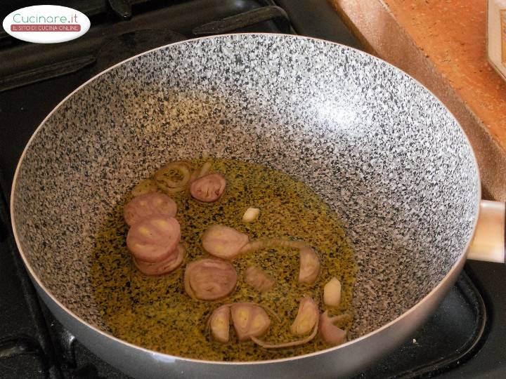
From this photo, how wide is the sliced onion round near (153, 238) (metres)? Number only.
0.030
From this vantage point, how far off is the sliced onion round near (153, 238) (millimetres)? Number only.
633
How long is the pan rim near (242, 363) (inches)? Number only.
10.0
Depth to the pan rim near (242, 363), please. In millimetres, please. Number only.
497
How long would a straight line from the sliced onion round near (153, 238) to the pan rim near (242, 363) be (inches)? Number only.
6.3
